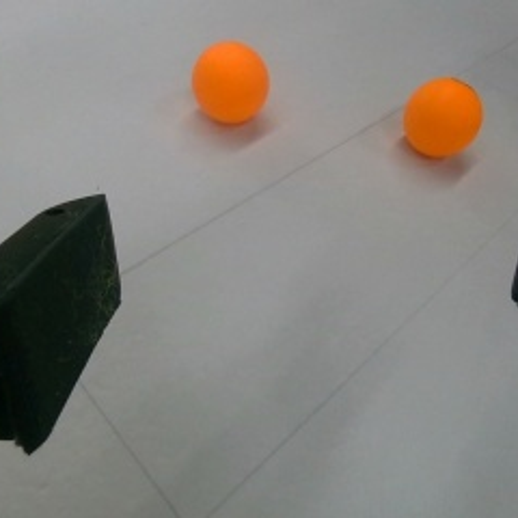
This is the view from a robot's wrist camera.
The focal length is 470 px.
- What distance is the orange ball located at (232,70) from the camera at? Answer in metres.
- ~0.229 metres
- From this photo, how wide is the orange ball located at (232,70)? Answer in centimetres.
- ~3.8 centimetres
